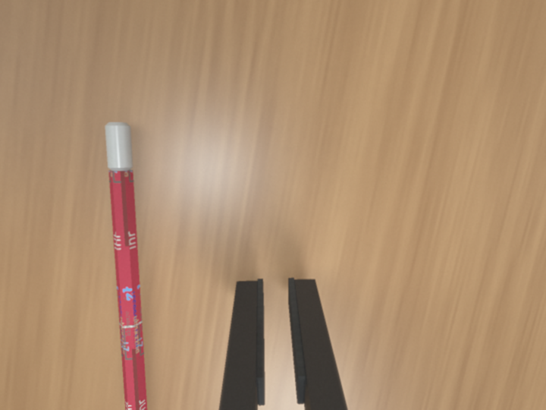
Is the surface at x=212, y=73 or is the surface at x=500, y=225 the farther one from the camera? Tell me briefly.
The surface at x=500, y=225, I'd say.
Is the surface at x=442, y=310 or is the pencil at x=127, y=263 the farther one from the camera? Tell me briefly.
The surface at x=442, y=310, I'd say.
From where this photo was taken, how far away is the surface at x=167, y=148? (in cm) A rough figure will do. Tell me briefly.
Approximately 12 centimeters.
